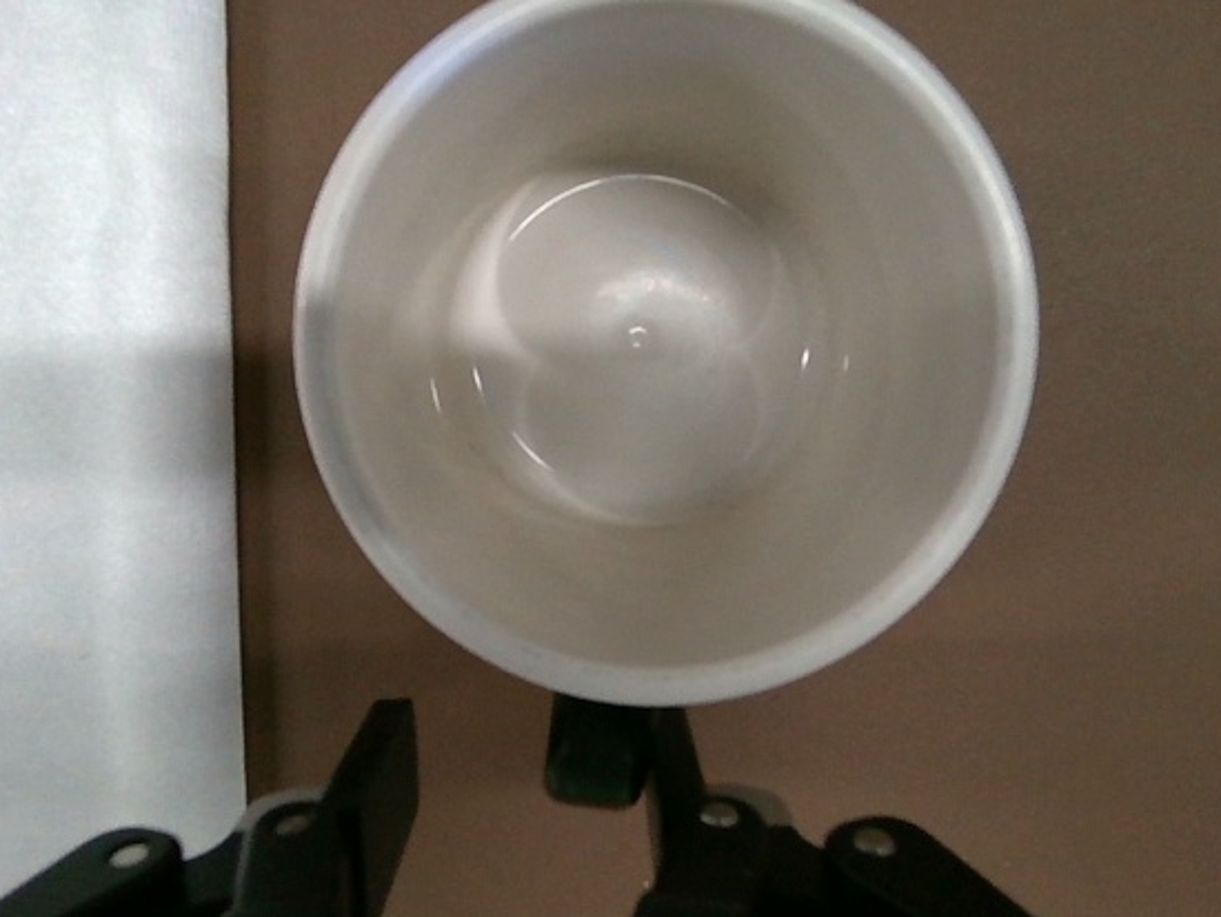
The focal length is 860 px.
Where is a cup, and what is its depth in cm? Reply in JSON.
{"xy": [664, 323], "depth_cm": 19.2}
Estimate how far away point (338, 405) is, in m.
0.11
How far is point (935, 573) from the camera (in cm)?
11.3
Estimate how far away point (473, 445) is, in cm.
19.1
